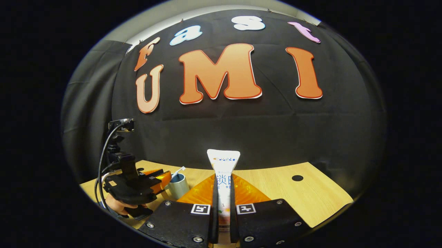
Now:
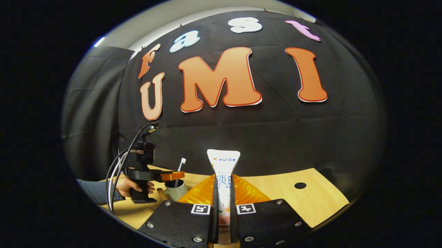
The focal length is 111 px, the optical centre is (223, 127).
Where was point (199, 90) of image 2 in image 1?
[199, 82]
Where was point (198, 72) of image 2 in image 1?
[199, 65]
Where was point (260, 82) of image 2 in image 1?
[260, 77]
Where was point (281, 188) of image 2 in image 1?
[279, 180]
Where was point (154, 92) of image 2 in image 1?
[152, 84]
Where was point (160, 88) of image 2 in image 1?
[158, 80]
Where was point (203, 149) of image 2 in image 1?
[201, 141]
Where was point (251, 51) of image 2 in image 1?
[253, 48]
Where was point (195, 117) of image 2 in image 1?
[195, 109]
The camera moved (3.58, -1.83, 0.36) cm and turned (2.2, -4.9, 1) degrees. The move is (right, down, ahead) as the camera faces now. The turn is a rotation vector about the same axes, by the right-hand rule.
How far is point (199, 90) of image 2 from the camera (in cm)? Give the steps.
Same point in image 1: (199, 82)
Lens distortion: too large to triangulate
Depth ≈ 43.7 cm
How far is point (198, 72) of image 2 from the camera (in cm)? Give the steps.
Same point in image 1: (199, 65)
Lens distortion: too large to triangulate
Depth ≈ 42.1 cm
